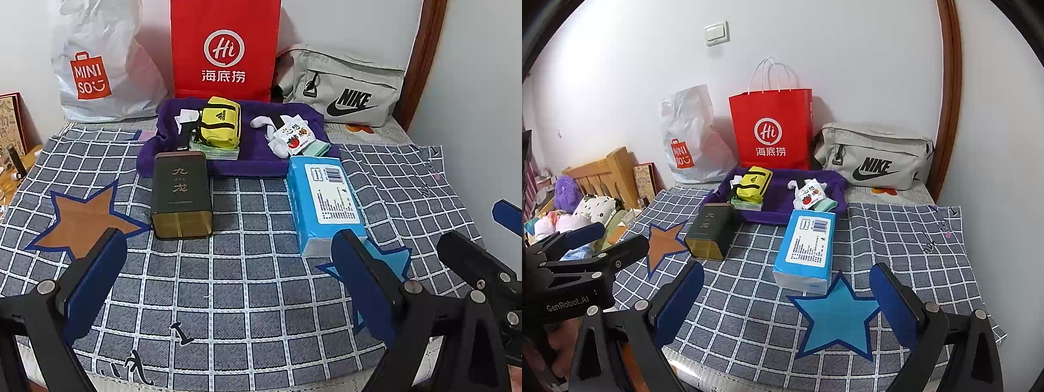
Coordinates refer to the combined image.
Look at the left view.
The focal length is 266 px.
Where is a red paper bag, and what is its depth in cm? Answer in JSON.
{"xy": [225, 44], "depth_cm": 52.2}
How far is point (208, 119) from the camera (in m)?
0.460
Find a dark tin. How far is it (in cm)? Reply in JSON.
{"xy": [182, 195], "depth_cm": 33.6}
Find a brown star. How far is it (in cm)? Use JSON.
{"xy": [83, 221], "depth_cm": 35.4}
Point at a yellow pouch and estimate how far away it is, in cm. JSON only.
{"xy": [219, 122], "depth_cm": 45.3}
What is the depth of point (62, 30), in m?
0.397
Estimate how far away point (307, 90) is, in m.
0.592
